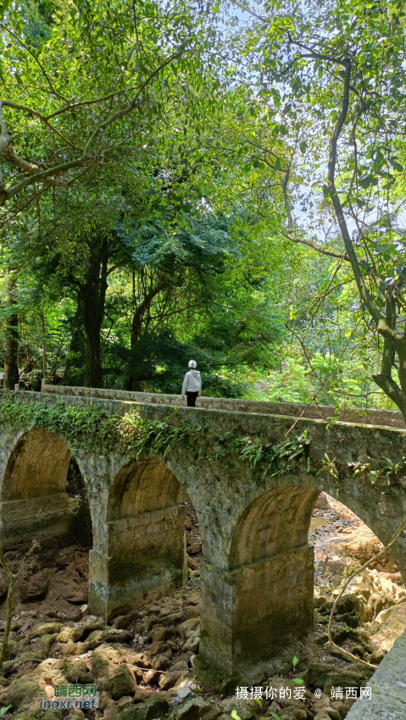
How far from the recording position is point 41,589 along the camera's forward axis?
955 cm

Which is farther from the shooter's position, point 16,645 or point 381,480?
point 16,645

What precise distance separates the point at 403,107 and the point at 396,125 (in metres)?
0.75

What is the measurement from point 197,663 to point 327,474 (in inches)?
141

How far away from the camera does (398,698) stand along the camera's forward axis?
6.60 ft

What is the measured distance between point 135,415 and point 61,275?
6.88 m

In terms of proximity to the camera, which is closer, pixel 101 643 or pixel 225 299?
pixel 101 643

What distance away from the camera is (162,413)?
24.5 ft

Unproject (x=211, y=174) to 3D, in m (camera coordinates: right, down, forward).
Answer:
(0.14, -3.03, 7.88)

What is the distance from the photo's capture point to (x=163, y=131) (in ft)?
23.5

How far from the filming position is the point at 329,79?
5043 millimetres

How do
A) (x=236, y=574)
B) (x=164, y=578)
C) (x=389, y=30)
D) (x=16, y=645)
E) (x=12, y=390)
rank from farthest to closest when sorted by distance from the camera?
(x=12, y=390) > (x=164, y=578) > (x=16, y=645) > (x=236, y=574) > (x=389, y=30)

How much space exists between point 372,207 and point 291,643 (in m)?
6.24

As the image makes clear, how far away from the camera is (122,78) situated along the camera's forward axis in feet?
18.5

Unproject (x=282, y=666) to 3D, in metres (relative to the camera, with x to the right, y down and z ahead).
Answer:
(1.08, 4.16, 6.54)

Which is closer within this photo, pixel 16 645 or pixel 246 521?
pixel 246 521

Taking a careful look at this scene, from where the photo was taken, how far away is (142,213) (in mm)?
8711

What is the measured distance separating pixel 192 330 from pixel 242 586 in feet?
32.3

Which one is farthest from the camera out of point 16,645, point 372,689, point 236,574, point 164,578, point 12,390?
point 12,390

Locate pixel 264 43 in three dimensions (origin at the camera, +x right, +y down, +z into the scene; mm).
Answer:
(586, -3042, 4625)

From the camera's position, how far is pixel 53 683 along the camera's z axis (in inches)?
258

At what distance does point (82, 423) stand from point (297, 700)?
5578mm

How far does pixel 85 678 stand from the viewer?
6.71m
